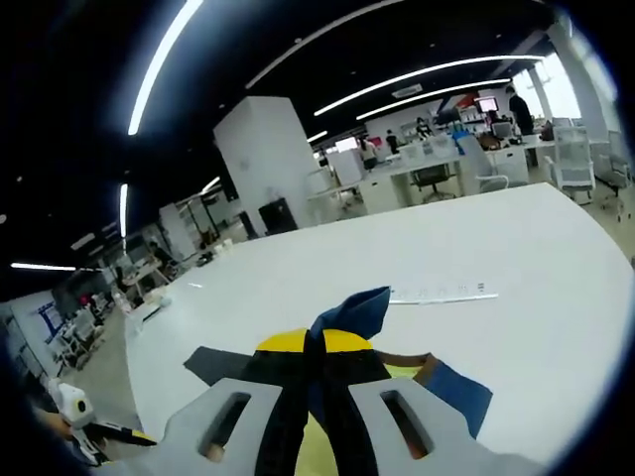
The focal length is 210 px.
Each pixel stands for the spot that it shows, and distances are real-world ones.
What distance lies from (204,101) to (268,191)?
5.785ft

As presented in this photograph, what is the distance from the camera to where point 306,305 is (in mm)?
513

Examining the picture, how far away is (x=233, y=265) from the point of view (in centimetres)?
114.2

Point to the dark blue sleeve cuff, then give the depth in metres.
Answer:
(349, 313), 0.117 metres

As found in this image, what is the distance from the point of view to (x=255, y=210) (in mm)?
3271

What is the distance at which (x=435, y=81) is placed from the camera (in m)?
3.89

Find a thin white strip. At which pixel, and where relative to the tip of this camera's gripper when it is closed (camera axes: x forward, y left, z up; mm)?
(443, 296), offset (215, -238, -59)

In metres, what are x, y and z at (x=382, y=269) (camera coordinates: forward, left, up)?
(0.527, -0.178, -0.083)

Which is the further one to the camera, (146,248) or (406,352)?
(146,248)

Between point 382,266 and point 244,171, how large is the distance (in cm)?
306.2

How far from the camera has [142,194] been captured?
385.2cm

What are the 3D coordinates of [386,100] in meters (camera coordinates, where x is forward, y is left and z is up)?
(4.937, -2.101, 4.013)

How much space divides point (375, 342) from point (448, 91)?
22.045 feet

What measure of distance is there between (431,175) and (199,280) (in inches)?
120.24

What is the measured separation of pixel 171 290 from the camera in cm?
120.4

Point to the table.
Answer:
[516, 258]

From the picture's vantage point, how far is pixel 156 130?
2.22 m

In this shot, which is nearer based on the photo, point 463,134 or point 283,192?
point 463,134

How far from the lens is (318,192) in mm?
2639

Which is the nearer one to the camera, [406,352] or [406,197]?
[406,352]
